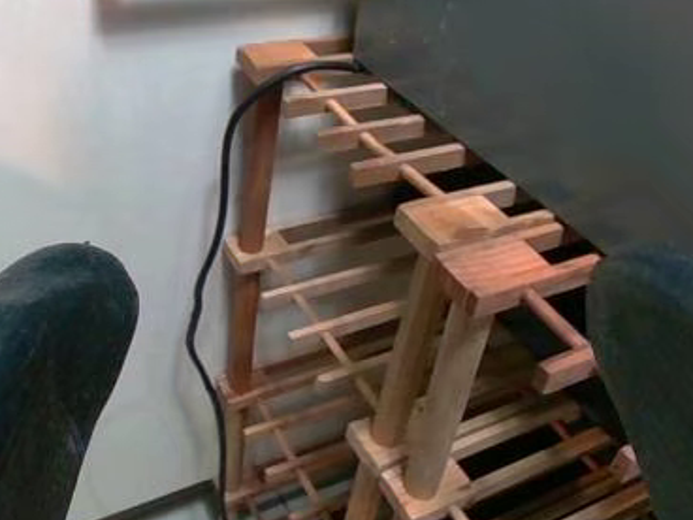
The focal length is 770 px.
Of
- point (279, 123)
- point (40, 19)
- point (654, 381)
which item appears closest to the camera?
point (654, 381)

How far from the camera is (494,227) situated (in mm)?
411

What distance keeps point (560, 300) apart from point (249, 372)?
1.293ft

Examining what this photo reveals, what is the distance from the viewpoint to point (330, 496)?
2.373 feet

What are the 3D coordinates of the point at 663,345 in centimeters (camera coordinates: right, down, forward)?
(3.5, 0.9, 8.7)

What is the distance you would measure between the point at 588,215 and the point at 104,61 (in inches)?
12.87

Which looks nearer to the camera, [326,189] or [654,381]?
[654,381]

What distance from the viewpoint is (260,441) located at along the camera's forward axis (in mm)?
775

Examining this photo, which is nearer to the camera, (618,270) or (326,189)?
(618,270)

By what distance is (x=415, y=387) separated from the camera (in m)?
0.460

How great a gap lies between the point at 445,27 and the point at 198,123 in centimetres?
20.8

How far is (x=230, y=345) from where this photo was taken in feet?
2.354

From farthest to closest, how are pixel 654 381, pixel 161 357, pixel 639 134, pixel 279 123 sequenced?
1. pixel 161 357
2. pixel 279 123
3. pixel 639 134
4. pixel 654 381

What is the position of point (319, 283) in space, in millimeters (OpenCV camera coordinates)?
(-21, 19, 621)

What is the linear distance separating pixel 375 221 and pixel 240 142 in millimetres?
174

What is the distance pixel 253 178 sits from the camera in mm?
590

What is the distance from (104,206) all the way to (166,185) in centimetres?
5.1

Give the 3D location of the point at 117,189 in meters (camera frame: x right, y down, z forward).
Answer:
(-0.175, -0.054, 0.572)

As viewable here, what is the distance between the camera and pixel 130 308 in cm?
10.2

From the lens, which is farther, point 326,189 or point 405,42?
point 326,189

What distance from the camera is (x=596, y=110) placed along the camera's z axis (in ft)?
1.258

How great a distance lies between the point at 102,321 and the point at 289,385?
644 mm

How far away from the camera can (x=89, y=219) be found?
22.64 inches
